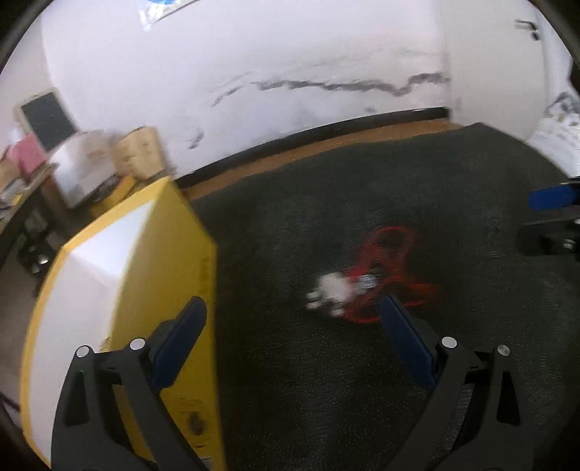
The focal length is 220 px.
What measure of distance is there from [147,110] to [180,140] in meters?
0.343

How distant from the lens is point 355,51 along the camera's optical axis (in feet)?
3.413

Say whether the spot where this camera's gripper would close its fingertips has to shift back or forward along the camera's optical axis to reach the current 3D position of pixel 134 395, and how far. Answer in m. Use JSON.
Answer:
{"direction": "back", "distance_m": 0.090}

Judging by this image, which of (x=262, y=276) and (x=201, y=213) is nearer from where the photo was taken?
(x=262, y=276)

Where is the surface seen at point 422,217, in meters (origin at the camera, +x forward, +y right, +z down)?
(0.219, 0.149, -0.020)

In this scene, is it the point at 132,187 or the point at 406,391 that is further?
the point at 132,187

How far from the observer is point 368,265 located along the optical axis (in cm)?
20.1

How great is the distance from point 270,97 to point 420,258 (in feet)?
4.566

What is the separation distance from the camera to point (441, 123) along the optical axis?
132.0 cm

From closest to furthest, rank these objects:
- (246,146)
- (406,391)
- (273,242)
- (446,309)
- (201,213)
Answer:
(406,391) < (446,309) < (273,242) < (201,213) < (246,146)

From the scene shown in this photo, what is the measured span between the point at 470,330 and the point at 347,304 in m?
0.114

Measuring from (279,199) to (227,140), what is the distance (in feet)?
4.205

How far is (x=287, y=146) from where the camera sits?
1463 mm

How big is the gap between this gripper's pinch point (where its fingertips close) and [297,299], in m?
0.070

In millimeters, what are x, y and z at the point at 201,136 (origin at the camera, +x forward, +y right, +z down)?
(1308, -600, -666)

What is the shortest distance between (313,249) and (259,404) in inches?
6.28

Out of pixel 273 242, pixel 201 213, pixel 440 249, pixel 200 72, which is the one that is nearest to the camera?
pixel 440 249

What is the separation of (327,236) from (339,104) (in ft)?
4.636

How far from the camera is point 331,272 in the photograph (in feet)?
0.675

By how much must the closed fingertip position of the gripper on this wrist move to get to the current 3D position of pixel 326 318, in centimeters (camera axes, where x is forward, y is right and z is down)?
(4.6, 3.0, 3.5)

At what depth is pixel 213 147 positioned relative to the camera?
54.52 inches

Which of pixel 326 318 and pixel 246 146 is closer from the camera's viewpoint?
pixel 326 318

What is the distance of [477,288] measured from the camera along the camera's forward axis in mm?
144

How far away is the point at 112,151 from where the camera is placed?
1065mm

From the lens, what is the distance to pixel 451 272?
0.166 metres

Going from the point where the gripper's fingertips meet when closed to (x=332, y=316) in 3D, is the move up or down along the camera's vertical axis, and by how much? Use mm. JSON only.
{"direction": "down", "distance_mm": 33}

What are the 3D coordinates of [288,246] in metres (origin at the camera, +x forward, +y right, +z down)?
(0.244, -0.003, 0.012)
